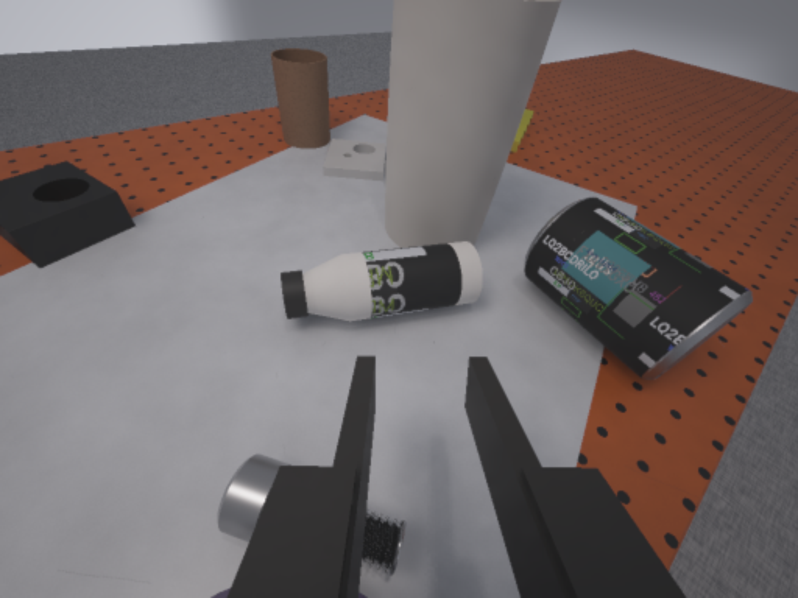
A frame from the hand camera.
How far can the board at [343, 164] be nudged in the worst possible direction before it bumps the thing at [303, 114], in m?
0.009 m
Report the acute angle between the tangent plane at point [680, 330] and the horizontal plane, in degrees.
58 deg
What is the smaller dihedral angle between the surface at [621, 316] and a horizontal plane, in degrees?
79 deg
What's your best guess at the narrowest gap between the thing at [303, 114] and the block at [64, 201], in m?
0.194 m
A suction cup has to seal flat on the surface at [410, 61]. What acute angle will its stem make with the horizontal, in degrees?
1 deg
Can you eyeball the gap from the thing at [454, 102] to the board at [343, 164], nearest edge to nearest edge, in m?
0.049 m
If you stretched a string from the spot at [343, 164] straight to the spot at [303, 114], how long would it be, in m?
0.076 m
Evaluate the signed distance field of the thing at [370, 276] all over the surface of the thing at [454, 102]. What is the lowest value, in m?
0.019 m
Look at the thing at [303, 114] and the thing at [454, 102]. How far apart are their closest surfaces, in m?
0.146 m
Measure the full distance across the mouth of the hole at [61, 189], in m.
0.034 m
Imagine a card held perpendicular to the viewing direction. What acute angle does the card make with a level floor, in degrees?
44 deg
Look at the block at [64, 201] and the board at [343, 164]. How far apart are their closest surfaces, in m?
0.175 m
